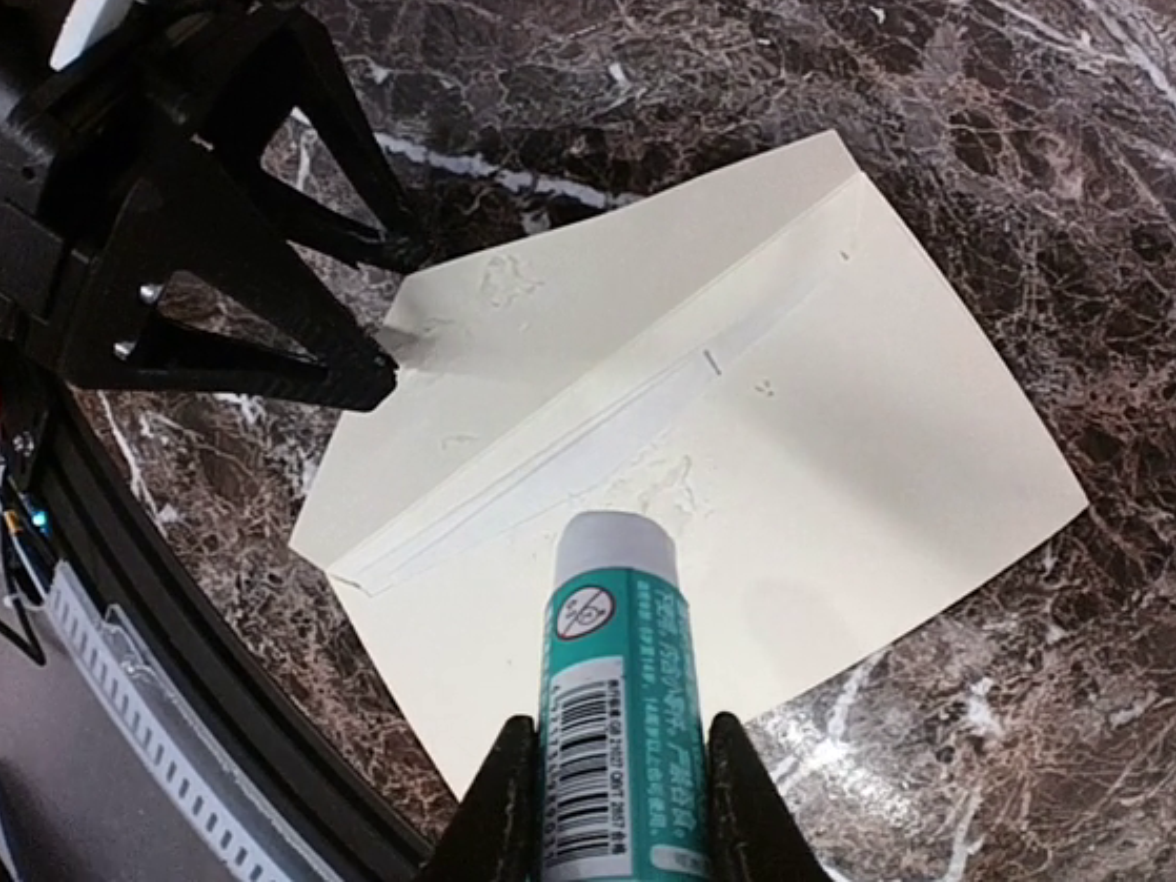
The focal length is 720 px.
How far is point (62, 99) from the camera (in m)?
0.10
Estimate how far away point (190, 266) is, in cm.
12.2
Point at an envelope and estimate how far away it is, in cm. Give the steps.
Pixel: (737, 356)
Opposite edges: (520, 243), (795, 694)
Size in pixels = √((795 − 520)² + (694 − 243)²) = 528 px
Real size ≈ 15.5 cm
Distance = focal length × real size / size in pixels = 720 × 15.5 / 528 = 21.1 cm
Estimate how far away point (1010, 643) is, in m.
0.17
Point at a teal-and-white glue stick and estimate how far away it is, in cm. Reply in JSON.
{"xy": [621, 725], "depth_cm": 8.0}
